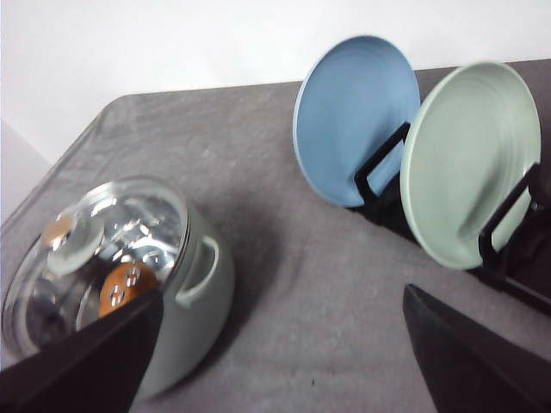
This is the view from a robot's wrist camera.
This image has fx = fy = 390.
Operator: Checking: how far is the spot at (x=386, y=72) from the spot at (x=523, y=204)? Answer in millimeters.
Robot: 224 millimeters
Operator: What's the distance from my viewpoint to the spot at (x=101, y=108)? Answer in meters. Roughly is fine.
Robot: 1.15 meters
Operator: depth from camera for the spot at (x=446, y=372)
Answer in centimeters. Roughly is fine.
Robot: 10 centimeters
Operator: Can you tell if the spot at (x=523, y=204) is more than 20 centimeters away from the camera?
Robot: Yes
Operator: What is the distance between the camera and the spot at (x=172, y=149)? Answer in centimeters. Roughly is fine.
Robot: 80 centimeters
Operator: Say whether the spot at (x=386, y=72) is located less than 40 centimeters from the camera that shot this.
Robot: No
